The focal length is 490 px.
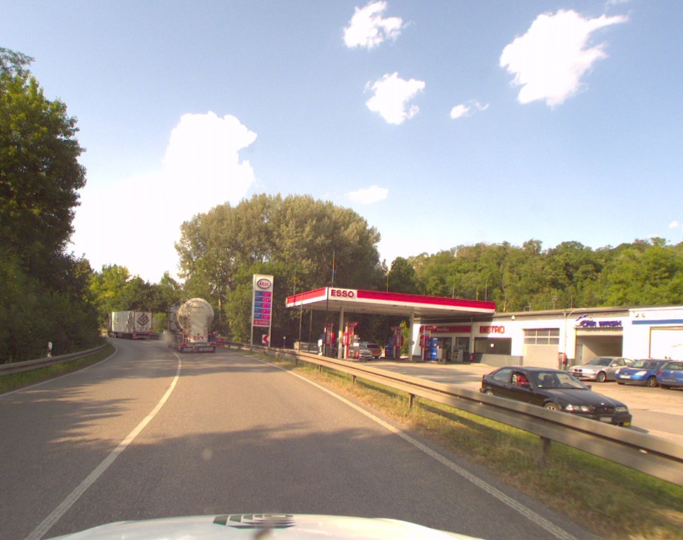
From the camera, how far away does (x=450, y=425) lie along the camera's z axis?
7.67 m

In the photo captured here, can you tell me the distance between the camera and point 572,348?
122 ft

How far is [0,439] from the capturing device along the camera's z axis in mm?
6000

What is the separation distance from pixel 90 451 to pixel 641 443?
18.9ft

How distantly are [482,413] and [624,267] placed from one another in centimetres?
8321

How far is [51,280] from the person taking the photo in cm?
3395

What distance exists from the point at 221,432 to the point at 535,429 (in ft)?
13.6

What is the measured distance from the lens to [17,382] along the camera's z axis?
40.6 feet

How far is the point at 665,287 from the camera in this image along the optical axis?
74.5 meters

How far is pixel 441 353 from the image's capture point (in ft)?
138

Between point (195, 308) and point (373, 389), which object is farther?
point (195, 308)

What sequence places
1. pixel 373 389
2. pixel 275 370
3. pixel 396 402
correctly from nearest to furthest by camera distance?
pixel 396 402 → pixel 373 389 → pixel 275 370

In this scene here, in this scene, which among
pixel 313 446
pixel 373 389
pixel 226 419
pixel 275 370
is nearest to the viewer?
pixel 313 446

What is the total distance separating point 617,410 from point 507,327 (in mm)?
31376

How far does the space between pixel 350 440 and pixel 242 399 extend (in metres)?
4.56

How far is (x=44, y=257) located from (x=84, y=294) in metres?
7.76

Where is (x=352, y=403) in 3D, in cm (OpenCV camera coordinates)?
(16, 278, 1034)

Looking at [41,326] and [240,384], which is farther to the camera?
[41,326]

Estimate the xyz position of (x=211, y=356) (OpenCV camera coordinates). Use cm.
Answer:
(-781, 501, 2771)

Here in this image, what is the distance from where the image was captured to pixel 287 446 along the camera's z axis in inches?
248

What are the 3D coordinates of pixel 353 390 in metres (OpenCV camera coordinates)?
(0.22, 2.99, 12.31)

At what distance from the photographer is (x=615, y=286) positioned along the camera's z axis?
263 ft

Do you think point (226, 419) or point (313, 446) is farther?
point (226, 419)
